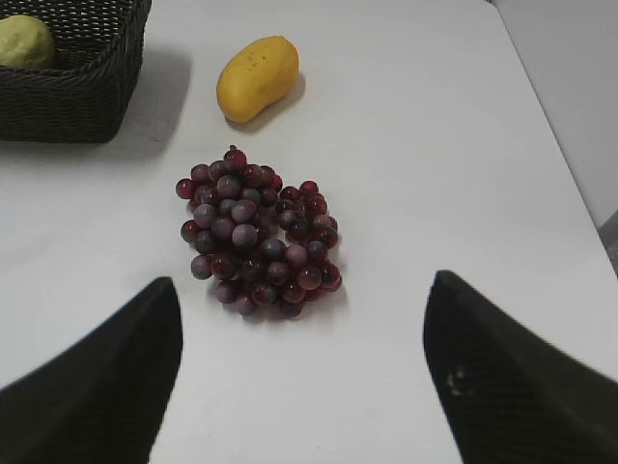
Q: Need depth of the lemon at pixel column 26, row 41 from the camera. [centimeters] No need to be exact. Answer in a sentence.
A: The distance between the lens and the lemon at pixel column 26, row 41 is 49 cm.
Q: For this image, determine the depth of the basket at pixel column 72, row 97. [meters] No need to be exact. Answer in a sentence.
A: From the lens, the basket at pixel column 72, row 97 is about 0.42 m away.
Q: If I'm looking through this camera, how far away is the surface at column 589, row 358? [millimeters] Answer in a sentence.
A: The surface at column 589, row 358 has a depth from the camera of 350 mm.
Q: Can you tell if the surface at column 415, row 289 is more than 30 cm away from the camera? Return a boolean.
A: true
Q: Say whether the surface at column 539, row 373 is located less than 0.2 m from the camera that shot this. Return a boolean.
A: true
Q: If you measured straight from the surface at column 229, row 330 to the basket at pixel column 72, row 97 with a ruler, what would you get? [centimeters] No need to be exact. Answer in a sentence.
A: As the crow flies, the surface at column 229, row 330 to the basket at pixel column 72, row 97 is 25 cm.
